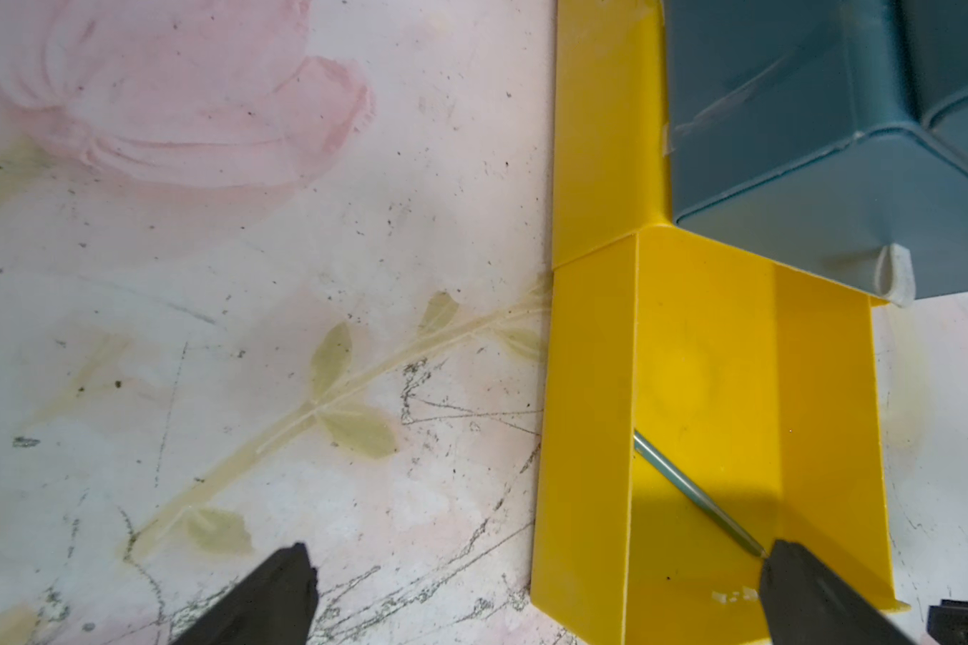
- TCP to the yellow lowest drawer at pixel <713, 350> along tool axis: 18 cm
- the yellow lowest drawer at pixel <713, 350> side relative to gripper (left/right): Right
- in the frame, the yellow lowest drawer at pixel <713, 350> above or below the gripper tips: Above
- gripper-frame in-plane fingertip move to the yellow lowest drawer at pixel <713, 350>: Right by 10 cm, down by 7 cm
